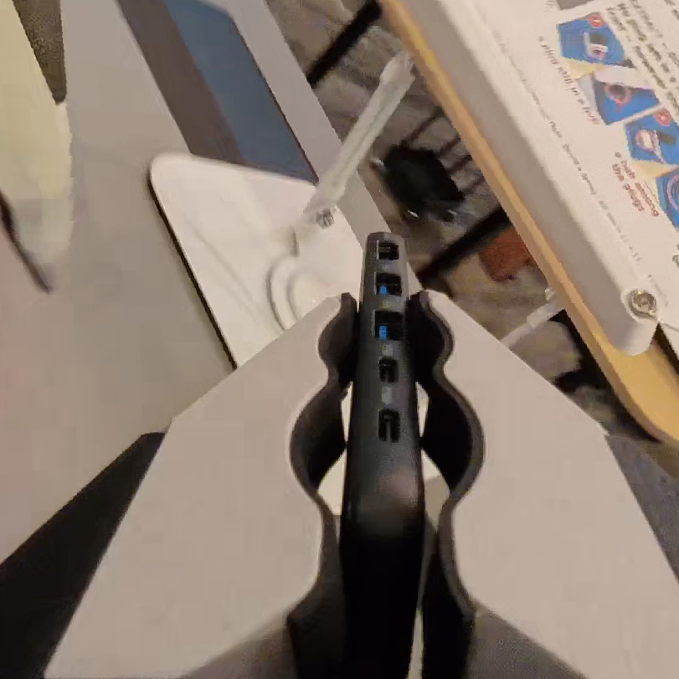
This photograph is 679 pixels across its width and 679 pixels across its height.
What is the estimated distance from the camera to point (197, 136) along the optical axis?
1.437ft

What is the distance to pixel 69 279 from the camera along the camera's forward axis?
1.014ft

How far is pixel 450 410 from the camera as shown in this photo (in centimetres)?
10.0

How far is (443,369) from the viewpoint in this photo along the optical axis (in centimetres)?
10.7

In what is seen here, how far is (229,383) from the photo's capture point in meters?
0.106

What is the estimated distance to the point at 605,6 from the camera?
0.315m
